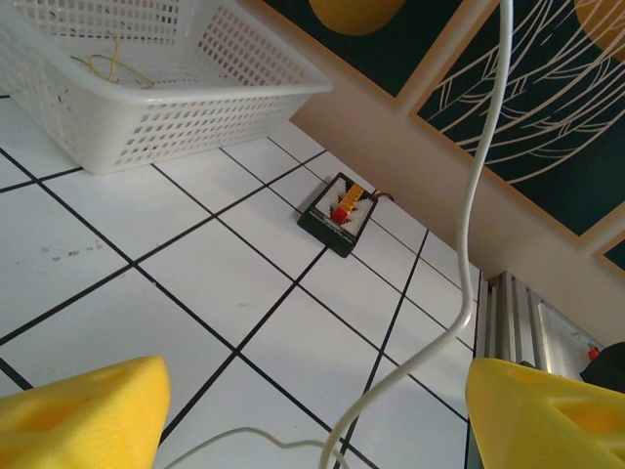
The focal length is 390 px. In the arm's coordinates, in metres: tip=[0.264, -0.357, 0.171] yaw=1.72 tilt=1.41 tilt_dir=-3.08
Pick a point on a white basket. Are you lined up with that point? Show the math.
White basket: pixel (176, 117)
Spot straight below the gripper: below the image
Offset right in the image ≈ -0.085 m
Offset up in the image ≈ 0.253 m
Image right, in the arm's axes = (cos(yaw), sin(yaw)) = (cos(1.72), sin(1.72)) = (-0.149, 0.989)
Image up, in the arm's axes = (-sin(yaw), cos(yaw)) = (-0.989, -0.149)
Move = offset right * image right + offset up * image up = -0.085 * (-0.149, 0.989) + 0.253 * (-0.989, -0.149) = (-0.238, -0.122) m
New position = tip + move = (0.264, -0.357) + (-0.238, -0.122) = (0.026, -0.479) m
Distance to move = sqrt((-0.238)^2 + (-0.122)^2) = 0.267 m
Lined up (within 0.02 m)? 0.267 >= 0.02, so no
